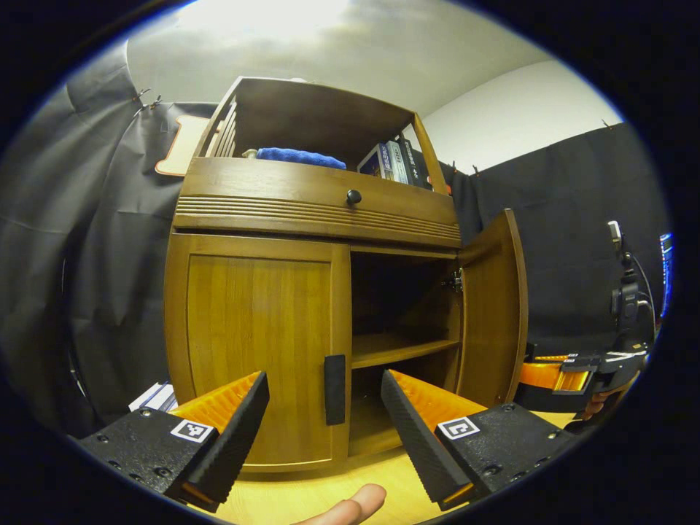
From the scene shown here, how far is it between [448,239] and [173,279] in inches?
18.90

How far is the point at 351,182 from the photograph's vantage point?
383 mm

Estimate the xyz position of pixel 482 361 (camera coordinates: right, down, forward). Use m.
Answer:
(0.250, 0.201, 0.344)

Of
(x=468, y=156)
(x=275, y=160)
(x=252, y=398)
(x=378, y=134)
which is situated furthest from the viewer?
(x=468, y=156)

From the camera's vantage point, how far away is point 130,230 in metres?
0.424

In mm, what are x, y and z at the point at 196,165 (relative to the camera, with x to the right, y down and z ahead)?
(-234, -176, 277)

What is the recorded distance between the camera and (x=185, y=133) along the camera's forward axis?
0.531 meters

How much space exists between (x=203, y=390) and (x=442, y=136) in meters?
2.281

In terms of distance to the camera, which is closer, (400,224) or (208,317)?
(208,317)

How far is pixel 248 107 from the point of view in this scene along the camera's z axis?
50.3 centimetres

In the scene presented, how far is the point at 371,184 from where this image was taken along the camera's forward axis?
1.308 ft

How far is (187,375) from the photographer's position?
21.7 centimetres

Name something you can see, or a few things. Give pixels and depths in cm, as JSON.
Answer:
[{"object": "drawer knob", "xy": [354, 196], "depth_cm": 34.8}, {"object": "blue cloth", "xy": [299, 155], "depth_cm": 37.7}, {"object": "inner shelf", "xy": [401, 348], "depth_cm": 40.7}, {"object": "wooden shoe cabinet", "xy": [317, 211], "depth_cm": 34.1}]

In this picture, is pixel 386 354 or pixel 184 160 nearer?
pixel 386 354

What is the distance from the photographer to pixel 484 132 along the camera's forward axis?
4.041 feet

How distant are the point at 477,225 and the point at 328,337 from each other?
1089 mm

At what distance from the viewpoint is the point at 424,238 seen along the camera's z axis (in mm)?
412

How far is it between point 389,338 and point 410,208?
0.331 meters
